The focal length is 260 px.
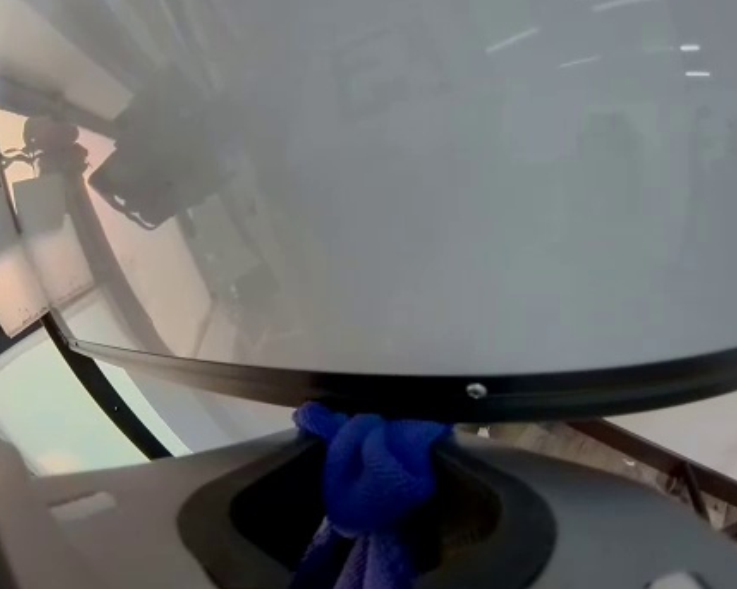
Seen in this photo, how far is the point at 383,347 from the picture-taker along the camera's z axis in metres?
0.10

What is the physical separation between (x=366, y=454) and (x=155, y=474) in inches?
2.48

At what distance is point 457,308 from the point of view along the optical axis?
0.292 feet

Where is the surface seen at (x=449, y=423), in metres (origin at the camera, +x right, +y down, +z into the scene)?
(0.031, 0.049, 0.091)

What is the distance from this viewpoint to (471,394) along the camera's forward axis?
0.09 m

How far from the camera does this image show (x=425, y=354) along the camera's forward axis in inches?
3.62

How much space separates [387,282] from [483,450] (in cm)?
6.8

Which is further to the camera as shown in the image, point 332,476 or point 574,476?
point 332,476

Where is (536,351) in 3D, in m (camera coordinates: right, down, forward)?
(0.059, 0.020, 0.081)

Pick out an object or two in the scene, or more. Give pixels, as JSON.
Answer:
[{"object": "whiteboard", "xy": [505, 117]}]

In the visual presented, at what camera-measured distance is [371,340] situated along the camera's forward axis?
3.84 inches

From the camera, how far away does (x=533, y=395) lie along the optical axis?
0.08m

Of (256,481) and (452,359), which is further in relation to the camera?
(452,359)

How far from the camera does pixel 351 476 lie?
0.08 metres

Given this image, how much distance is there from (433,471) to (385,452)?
18mm

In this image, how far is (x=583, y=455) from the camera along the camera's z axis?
0.64 meters

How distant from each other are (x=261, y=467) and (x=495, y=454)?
0.229 ft

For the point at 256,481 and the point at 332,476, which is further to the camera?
the point at 332,476
